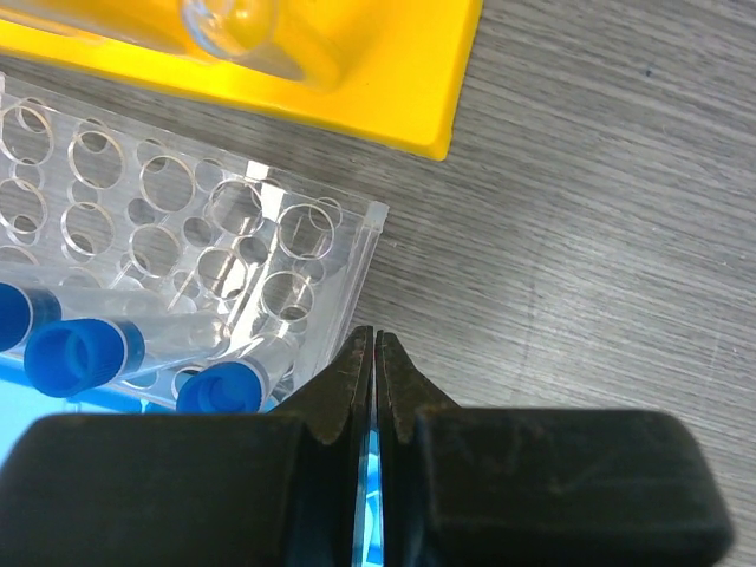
**Quick check: fingertips to the yellow holed tube rack @ (x=371, y=70), along the approach axis, how far?
A. 0.02 m
B. 0.04 m**
B

**gap between jaw tips and the blue cap @ (x=72, y=357)?
A. 0.08 m
B. 0.13 m**
A

**If the jaws kept going straight ahead, would they pass within 0.04 m of the yellow holed tube rack @ (x=371, y=70)?
A. No
B. Yes**
A

